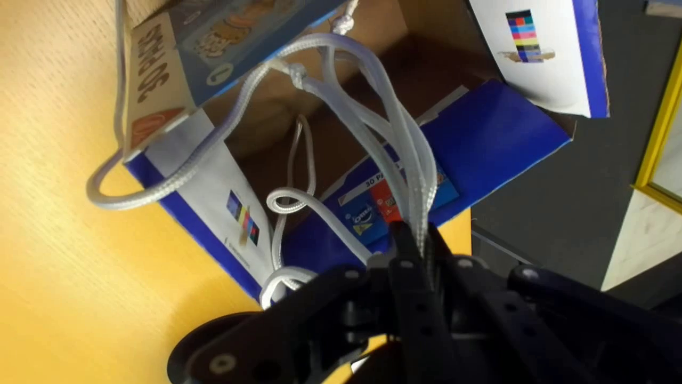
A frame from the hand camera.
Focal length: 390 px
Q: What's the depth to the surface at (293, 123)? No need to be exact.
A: 42 cm, roughly.
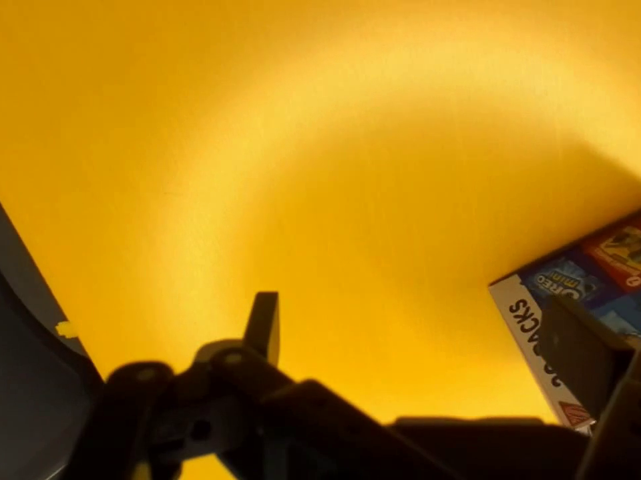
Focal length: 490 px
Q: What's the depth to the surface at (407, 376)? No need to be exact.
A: 74 cm, roughly.
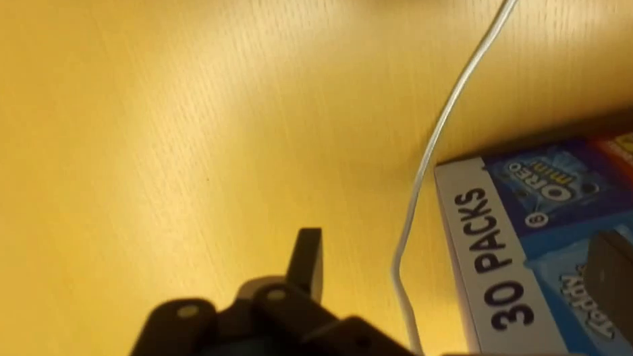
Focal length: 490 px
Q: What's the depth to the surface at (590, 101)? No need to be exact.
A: 37 cm, roughly.
